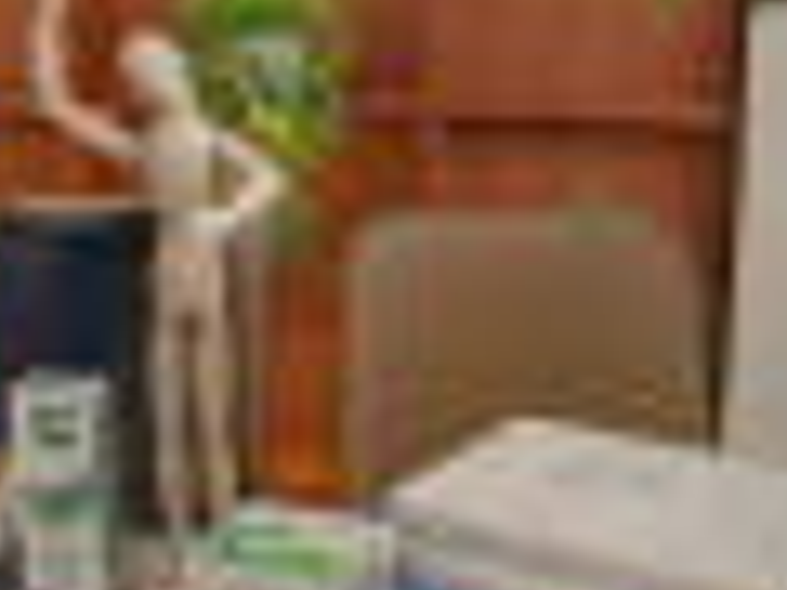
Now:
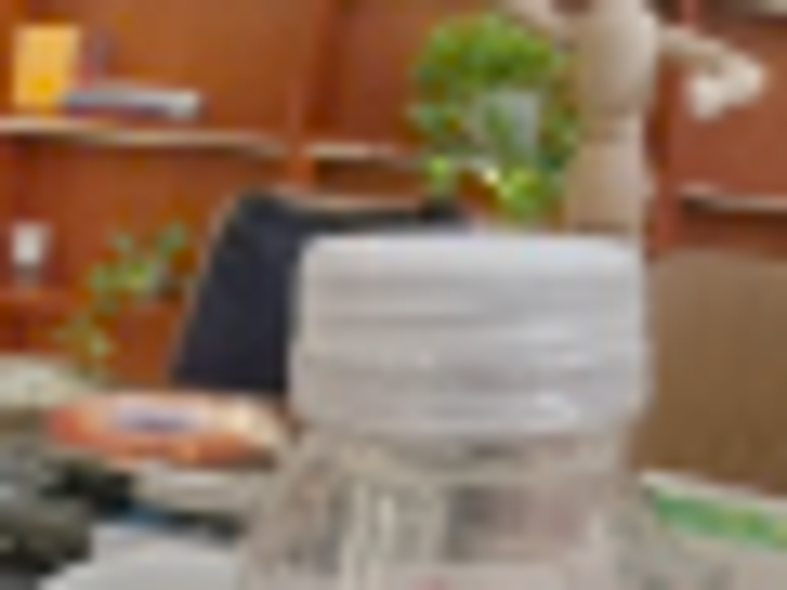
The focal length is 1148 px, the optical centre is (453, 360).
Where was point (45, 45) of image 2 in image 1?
out of view
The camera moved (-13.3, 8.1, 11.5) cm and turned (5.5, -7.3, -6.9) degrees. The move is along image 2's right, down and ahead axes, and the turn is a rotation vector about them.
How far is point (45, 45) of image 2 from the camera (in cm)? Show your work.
Match in image 1: out of view, so can't triangulate
Depth ~ 249.1 cm
